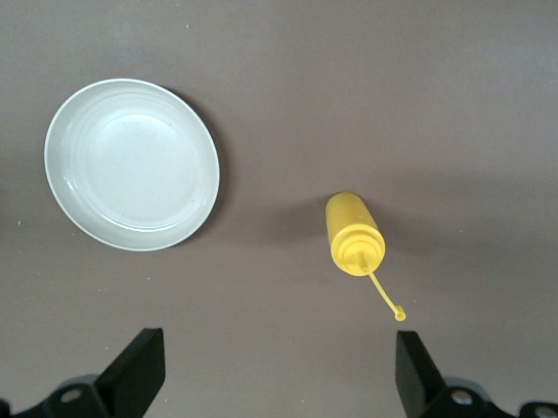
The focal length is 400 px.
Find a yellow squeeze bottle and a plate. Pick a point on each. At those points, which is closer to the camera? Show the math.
Yellow squeeze bottle: at (355, 239), depth ≈ 33.3 cm
Plate: at (130, 155), depth ≈ 46.1 cm
Comparison: 33.3 < 46.1
Closer to the camera: yellow squeeze bottle
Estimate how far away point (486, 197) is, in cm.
47.5
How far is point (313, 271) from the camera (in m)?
0.502
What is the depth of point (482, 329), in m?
0.520
